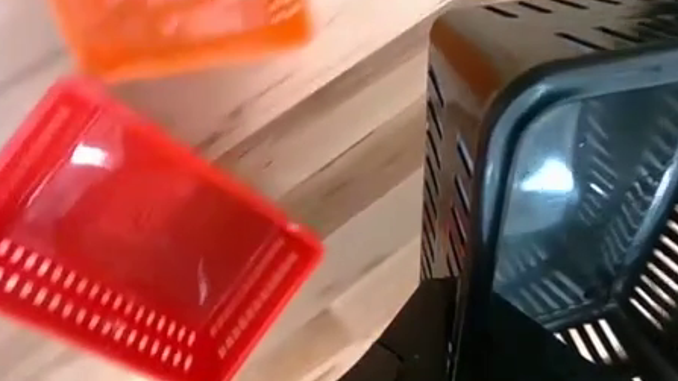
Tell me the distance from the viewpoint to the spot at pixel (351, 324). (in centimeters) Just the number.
38

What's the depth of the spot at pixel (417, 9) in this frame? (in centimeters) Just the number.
35

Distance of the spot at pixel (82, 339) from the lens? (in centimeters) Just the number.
27

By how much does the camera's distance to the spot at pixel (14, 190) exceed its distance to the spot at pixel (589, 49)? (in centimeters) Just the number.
21

